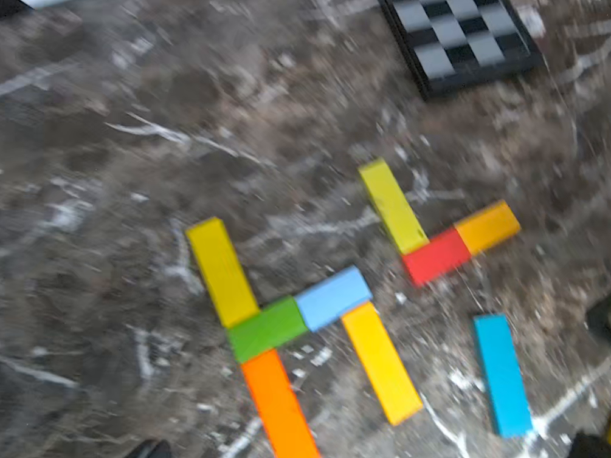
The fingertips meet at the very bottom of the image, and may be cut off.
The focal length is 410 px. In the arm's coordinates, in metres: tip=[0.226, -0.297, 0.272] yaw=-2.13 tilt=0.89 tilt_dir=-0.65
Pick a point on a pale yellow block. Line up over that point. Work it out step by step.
Pale yellow block: at (230, 290)
Going straight down, the gripper lands at: (330, 427)
Gap right in the image ≈ -0.089 m
Gap up in the image ≈ 0.100 m
Image right, in the arm's axes = (cos(yaw), sin(yaw)) = (cos(-2.13), sin(-2.13)) = (-0.531, -0.848)
Image up, in the arm's axes = (-sin(yaw), cos(yaw)) = (0.848, -0.531)
Move = gap right × image right + gap up × image up = -0.089 × (-0.531, -0.848) + 0.100 × (0.848, -0.531) = (0.132, 0.022) m
New position = tip + move = (0.226, -0.297) + (0.132, 0.022) = (0.358, -0.275) m
Length of the move = √(0.132² + 0.022²) = 0.134 m
Lined up before the move (within 0.02 m)? 0.134 ≥ 0.02, so no
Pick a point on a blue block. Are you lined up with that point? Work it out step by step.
Blue block: at (493, 336)
Going straight down, the gripper lands at: (330, 427)
Gap right in the image ≈ 0.140 m
Gap up in the image ≈ 0.068 m
Image right, in the arm's axes = (cos(yaw), sin(yaw)) = (cos(-2.13), sin(-2.13)) = (-0.531, -0.848)
Image up, in the arm's axes = (-sin(yaw), cos(yaw)) = (0.848, -0.531)
Move = gap right × image right + gap up × image up = 0.140 × (-0.531, -0.848) + 0.068 × (0.848, -0.531) = (-0.017, -0.155) m
New position = tip + move = (0.226, -0.297) + (-0.017, -0.155) = (0.209, -0.452) m
Length of the move = √((-0.017)² + (-0.155)²) = 0.156 m
Lined up (within 0.02 m)? 0.156 ≥ 0.02, so no
